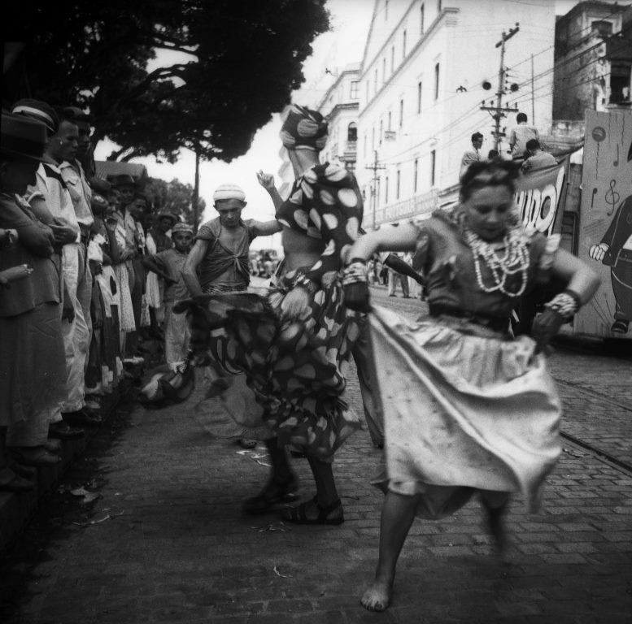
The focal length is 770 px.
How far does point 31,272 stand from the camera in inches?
154

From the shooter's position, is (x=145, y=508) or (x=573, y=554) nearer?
(x=573, y=554)

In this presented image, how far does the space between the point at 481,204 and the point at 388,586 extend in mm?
1575

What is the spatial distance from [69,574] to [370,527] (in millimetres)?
1512

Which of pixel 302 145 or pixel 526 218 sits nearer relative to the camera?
pixel 302 145

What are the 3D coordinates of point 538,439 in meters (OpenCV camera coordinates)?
(0.84, 0.48, 2.90)

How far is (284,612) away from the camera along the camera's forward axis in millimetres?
2971

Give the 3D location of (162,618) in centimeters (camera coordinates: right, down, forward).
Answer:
(-58, 117, 291)

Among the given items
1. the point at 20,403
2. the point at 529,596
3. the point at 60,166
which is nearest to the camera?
the point at 529,596

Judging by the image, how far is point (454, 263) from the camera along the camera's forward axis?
123 inches

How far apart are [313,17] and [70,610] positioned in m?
14.4

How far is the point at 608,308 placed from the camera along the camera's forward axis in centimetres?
1126

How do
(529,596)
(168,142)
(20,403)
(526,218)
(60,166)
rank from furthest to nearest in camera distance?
(168,142) > (526,218) > (60,166) > (20,403) > (529,596)

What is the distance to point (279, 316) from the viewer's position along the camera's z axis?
3.92 metres

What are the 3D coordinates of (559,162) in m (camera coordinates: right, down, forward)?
(3.62, -2.22, 11.39)

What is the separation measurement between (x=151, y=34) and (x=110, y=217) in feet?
28.0

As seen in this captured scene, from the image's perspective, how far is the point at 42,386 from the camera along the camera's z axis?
13.1 feet

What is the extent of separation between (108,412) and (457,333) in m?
4.57

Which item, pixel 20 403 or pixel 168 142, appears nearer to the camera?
pixel 20 403

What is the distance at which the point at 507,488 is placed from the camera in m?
2.89

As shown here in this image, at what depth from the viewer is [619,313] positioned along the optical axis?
11.2m

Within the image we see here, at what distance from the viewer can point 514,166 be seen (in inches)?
123

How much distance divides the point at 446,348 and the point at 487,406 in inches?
11.0
